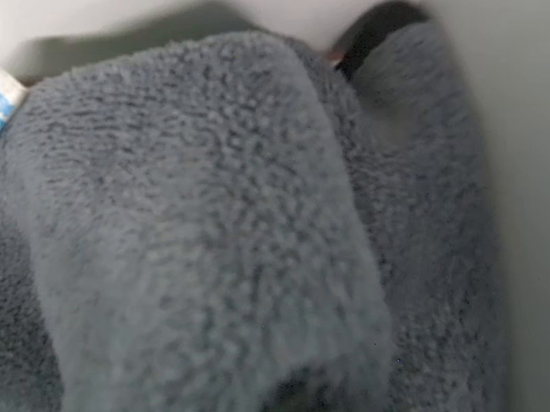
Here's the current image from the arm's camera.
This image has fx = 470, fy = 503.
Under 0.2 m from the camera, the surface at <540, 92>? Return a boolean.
true

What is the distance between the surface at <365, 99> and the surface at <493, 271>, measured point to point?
0.043 m

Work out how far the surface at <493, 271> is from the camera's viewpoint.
0.111 m

